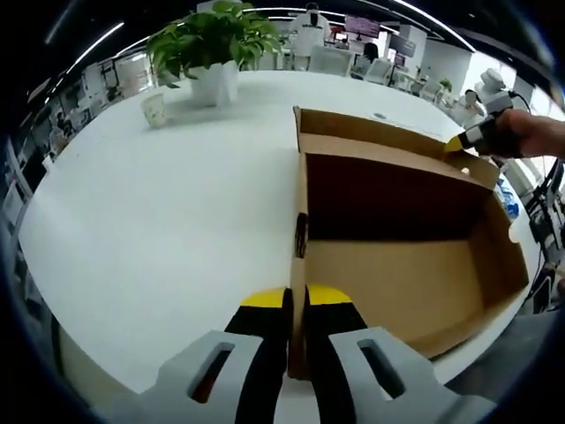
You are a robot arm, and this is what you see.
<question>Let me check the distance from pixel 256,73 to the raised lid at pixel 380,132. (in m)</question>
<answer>0.779m</answer>
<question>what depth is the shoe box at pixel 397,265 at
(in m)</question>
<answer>0.173m</answer>
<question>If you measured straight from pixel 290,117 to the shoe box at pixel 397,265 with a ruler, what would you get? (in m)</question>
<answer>0.365m</answer>
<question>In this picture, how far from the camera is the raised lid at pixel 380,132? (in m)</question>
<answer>0.276m</answer>
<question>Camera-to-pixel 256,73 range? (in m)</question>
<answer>0.752m</answer>
